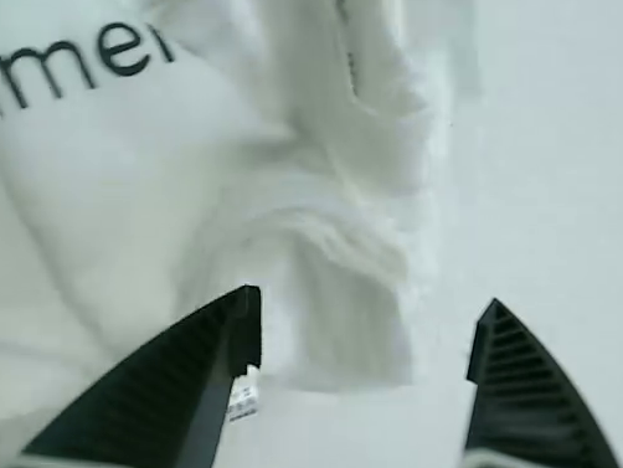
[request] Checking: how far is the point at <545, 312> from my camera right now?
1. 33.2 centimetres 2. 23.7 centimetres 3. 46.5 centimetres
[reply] 2
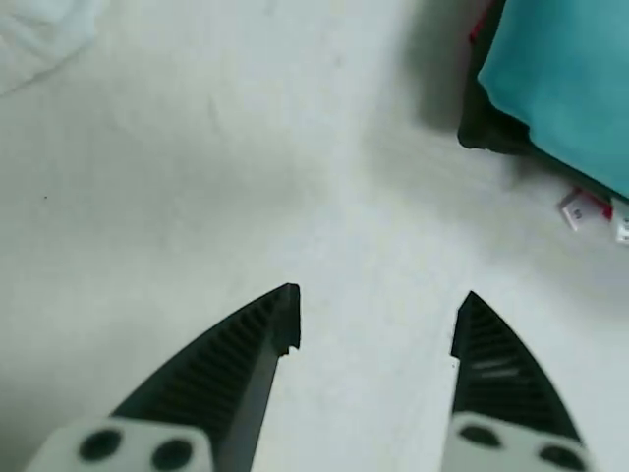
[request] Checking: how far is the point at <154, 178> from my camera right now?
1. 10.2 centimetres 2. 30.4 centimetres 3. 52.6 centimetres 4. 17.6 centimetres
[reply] 4
